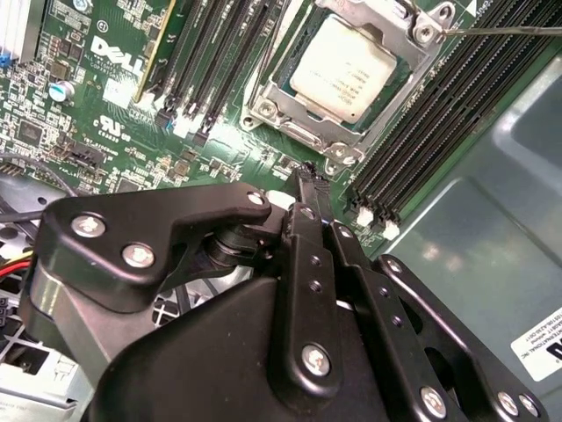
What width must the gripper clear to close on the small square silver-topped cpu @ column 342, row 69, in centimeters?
Approximately 4.2 cm.
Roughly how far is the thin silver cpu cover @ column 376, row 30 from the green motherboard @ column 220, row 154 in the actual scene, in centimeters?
Approximately 10.3 cm.
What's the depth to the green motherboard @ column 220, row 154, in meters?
Approximately 0.201 m.
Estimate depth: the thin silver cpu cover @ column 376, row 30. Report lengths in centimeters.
Approximately 15.9 cm.
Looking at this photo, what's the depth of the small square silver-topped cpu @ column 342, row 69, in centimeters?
Approximately 17.0 cm.
